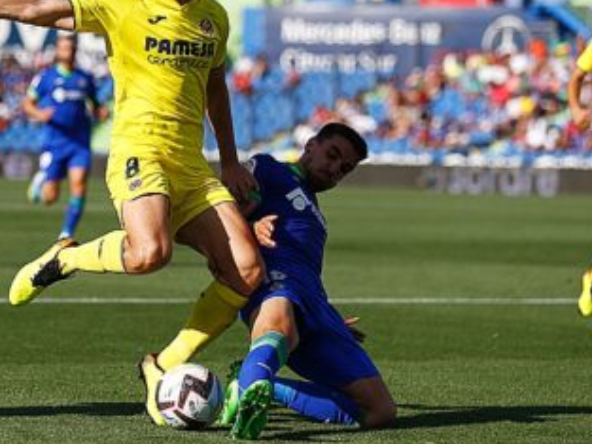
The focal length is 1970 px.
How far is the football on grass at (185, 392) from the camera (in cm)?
878.9
